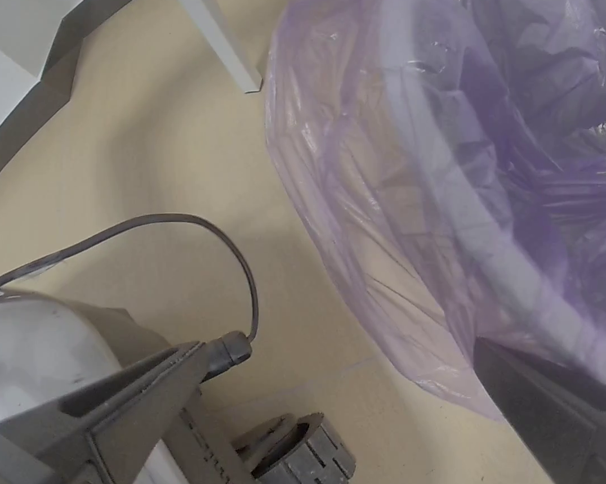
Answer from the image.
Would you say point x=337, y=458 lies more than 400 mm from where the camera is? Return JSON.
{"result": false}
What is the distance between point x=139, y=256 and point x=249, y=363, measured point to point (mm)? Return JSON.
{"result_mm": 219}
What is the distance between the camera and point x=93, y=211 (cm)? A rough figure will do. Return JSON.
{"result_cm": 45}
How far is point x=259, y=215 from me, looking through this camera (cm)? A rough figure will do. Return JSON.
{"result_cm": 35}
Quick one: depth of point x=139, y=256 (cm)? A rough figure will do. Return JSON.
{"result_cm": 40}
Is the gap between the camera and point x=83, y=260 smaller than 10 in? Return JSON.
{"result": false}
